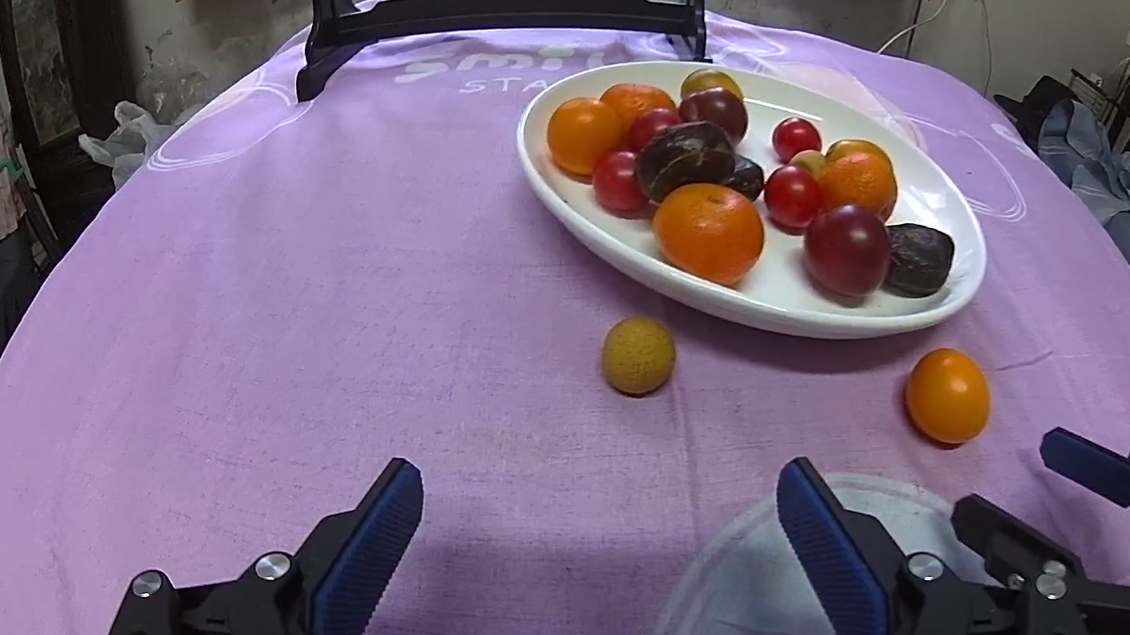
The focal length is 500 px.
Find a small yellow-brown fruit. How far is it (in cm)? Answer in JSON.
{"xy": [639, 356], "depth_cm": 16.1}
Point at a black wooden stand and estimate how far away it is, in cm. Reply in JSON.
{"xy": [510, 14], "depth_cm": 37.4}
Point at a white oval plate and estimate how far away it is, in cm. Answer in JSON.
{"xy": [961, 280], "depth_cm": 18.3}
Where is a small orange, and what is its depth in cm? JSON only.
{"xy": [947, 396], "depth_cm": 14.9}
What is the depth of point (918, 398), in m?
0.159
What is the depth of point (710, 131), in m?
0.184
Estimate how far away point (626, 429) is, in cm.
16.2
